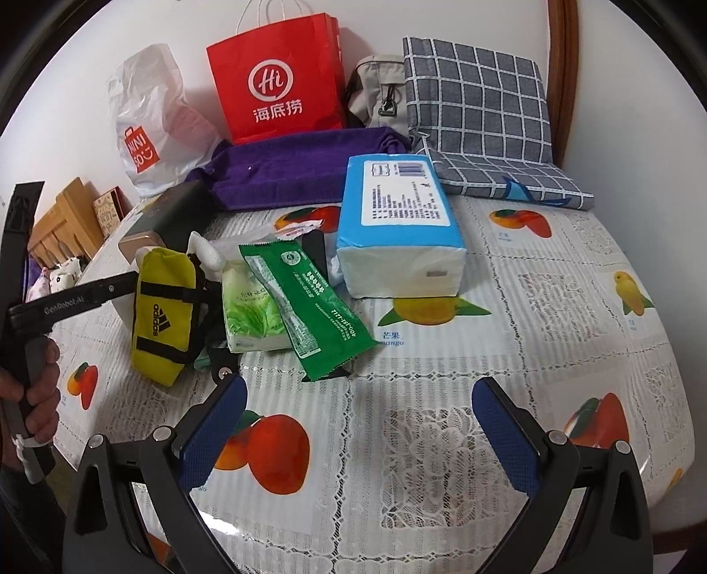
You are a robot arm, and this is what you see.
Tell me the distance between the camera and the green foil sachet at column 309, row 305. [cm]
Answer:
From the viewpoint of this photo, the green foil sachet at column 309, row 305 is 18.9 cm away.
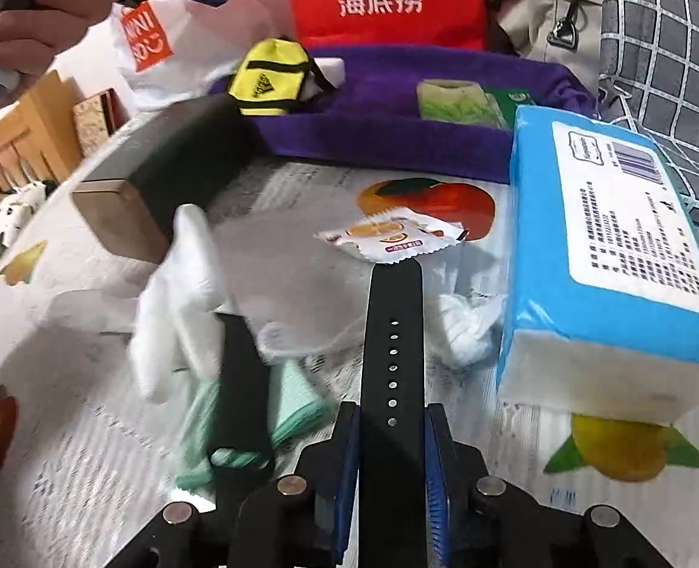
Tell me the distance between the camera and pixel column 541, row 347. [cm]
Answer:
From the viewpoint of this photo, pixel column 541, row 347 is 9.9 cm away.
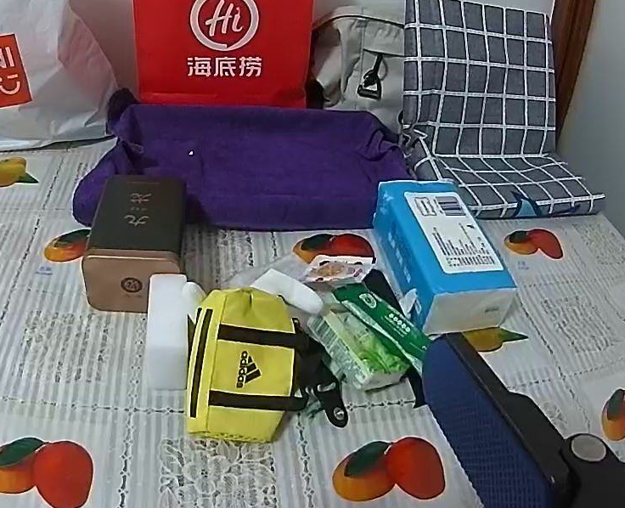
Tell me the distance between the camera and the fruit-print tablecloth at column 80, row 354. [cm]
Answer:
From the viewpoint of this photo, the fruit-print tablecloth at column 80, row 354 is 38.2 cm away.
